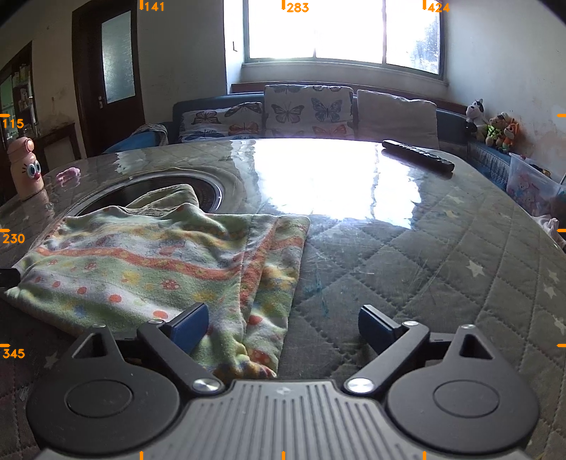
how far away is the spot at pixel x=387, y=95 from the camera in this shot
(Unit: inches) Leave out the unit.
60
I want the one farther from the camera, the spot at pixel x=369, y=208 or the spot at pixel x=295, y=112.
spot at pixel x=295, y=112
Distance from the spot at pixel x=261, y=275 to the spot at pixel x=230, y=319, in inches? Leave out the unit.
2
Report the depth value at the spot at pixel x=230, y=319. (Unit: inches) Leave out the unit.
6
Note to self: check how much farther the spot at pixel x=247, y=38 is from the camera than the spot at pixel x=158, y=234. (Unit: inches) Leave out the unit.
71
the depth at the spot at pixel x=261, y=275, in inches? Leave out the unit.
7
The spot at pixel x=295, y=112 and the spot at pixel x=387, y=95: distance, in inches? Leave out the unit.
26
